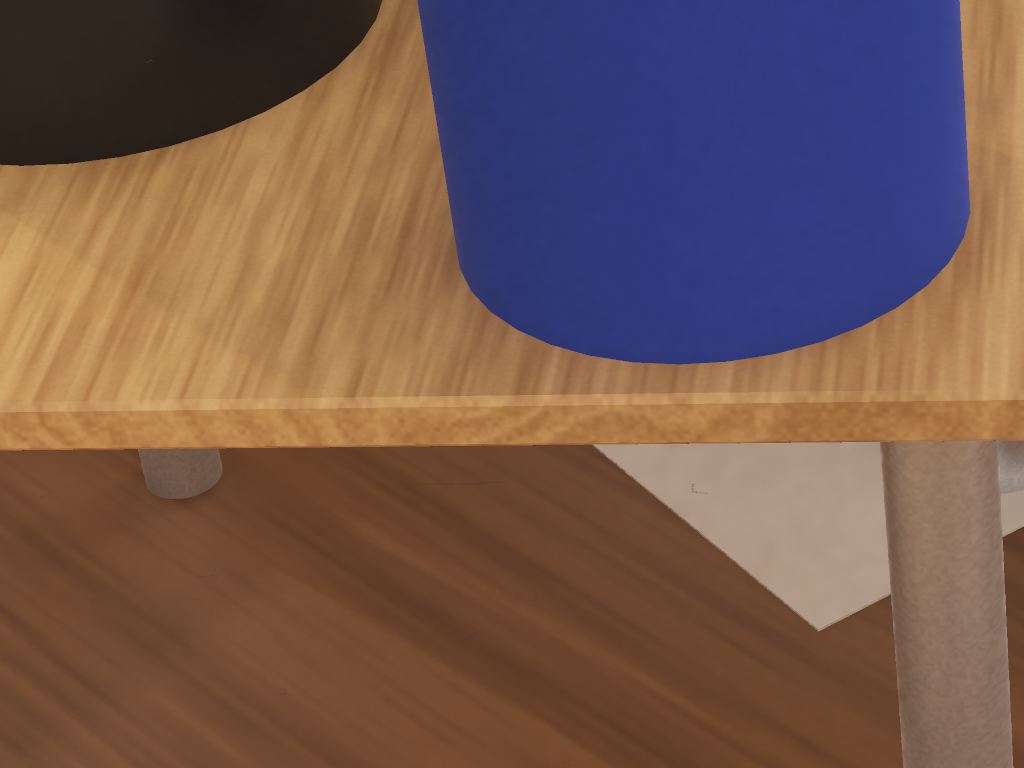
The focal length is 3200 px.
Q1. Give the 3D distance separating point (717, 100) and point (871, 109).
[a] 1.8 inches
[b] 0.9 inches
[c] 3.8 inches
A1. b

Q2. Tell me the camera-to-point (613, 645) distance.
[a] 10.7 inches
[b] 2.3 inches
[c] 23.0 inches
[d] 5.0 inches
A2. c

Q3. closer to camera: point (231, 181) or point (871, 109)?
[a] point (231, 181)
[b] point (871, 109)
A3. b

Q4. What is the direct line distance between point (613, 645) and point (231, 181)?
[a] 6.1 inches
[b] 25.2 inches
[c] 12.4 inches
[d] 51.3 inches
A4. a

